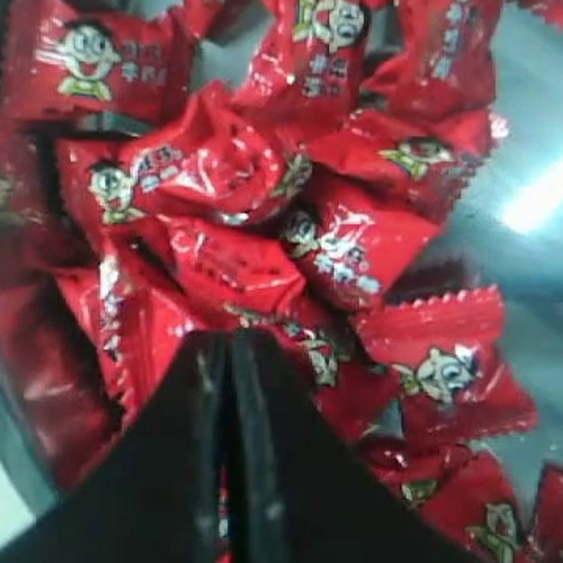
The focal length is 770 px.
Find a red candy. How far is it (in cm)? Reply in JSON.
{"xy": [353, 242], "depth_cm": 15.4}
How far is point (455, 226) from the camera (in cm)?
16.8
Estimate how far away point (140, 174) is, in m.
0.162
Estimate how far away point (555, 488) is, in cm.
16.7
